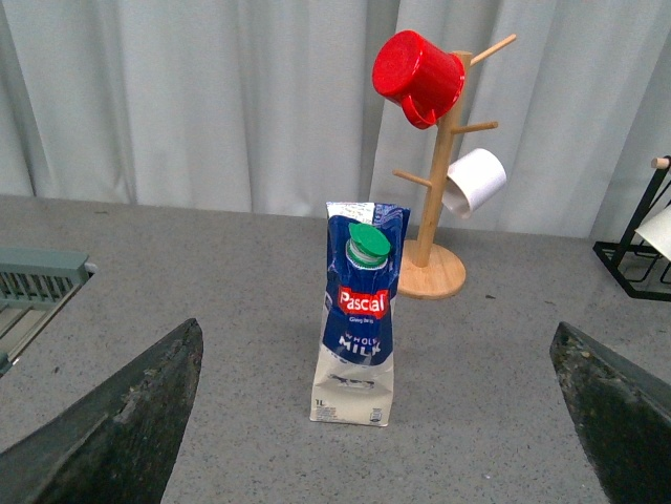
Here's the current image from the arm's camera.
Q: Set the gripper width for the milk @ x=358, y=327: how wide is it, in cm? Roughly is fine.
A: 5 centimetres
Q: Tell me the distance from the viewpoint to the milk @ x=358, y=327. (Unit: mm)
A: 298 millimetres
